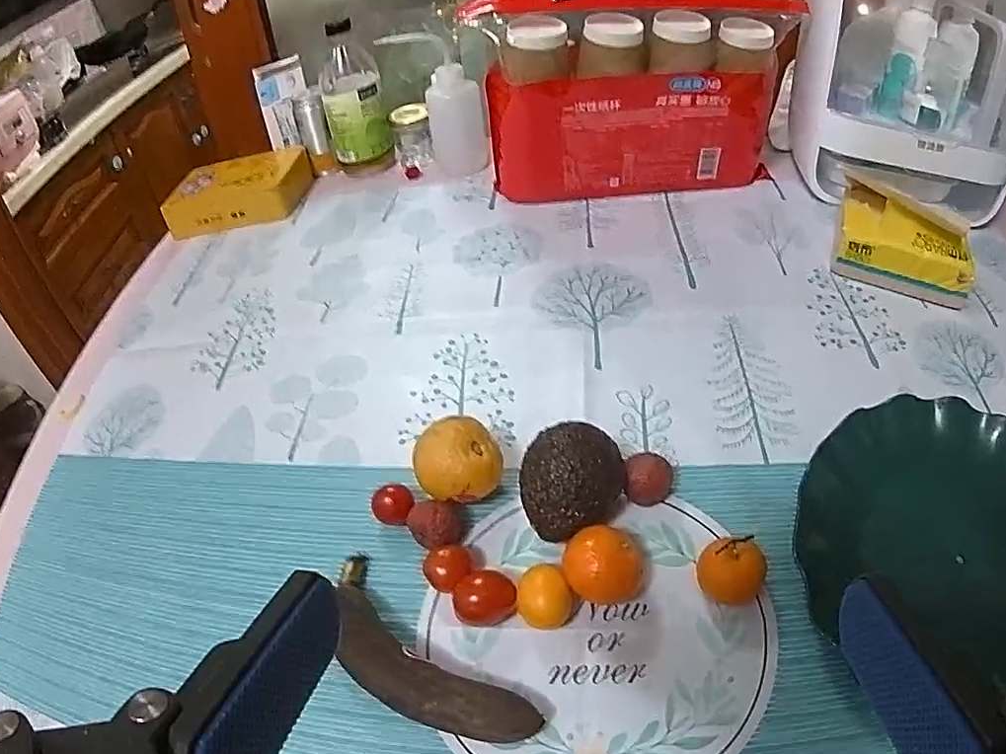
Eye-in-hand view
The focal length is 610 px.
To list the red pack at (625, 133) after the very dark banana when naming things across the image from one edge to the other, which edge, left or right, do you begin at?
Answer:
Left.
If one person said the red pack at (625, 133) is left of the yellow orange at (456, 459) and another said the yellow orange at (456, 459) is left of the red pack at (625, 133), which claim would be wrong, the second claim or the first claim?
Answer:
The first claim.
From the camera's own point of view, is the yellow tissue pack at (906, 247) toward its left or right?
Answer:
Right.
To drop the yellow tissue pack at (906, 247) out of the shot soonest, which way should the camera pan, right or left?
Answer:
Left.
